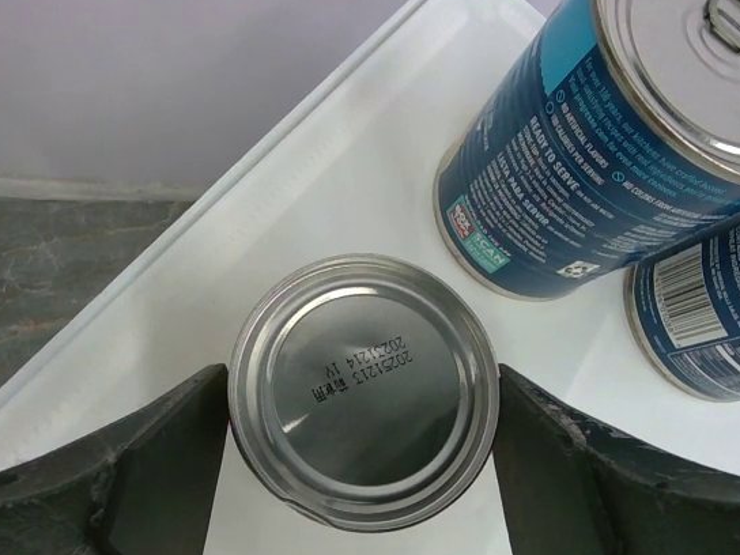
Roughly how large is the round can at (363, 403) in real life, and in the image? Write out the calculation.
Actual size ~ 6.5 cm
Opposite edges: (363, 256), (363, 531)
Size in the image = 531 - 256 = 275 px
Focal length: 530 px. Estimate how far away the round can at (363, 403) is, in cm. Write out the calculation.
Distance from the camera = focal length * actual size / size in the image = 530 * 6.5 / 275 = 12.5 cm
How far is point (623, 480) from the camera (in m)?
0.070
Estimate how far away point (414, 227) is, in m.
0.220
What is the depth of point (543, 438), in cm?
10.0
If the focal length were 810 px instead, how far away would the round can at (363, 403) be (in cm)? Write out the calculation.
Distance from the camera = focal length * actual size / size in the image = 810 * 6.5 / 275 = 19.1 cm
